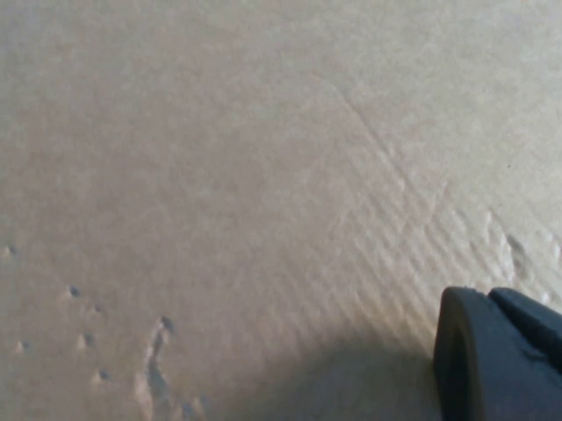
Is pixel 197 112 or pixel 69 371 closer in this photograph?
pixel 69 371

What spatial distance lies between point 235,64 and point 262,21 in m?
0.020

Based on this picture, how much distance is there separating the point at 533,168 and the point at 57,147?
0.123 m

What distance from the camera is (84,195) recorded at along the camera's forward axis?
12.6cm

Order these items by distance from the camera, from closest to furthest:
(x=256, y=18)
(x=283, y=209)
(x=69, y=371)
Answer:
(x=69, y=371) < (x=283, y=209) < (x=256, y=18)

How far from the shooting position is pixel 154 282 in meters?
0.118

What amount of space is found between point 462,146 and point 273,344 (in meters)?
0.075

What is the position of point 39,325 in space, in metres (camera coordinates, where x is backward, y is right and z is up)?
(-0.112, -0.050, -0.023)

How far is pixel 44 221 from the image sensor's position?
122 millimetres

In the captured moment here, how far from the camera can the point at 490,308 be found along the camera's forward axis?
0.346 ft

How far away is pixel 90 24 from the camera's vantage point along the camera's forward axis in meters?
0.151

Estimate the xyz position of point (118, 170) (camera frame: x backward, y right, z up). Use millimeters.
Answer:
(-130, -40, 11)

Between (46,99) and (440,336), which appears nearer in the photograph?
(440,336)

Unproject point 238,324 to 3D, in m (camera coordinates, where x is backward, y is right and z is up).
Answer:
(-0.116, -0.010, -0.024)

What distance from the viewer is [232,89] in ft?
0.479

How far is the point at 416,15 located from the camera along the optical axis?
0.170 meters

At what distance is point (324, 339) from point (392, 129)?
0.062 m

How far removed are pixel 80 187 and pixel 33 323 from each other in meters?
0.033

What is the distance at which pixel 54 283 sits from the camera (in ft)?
0.380

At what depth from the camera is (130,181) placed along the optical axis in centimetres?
12.9

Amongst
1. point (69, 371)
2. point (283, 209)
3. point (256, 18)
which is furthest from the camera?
point (256, 18)

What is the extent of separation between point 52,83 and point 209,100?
0.133 feet

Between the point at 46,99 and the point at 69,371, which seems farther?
the point at 46,99
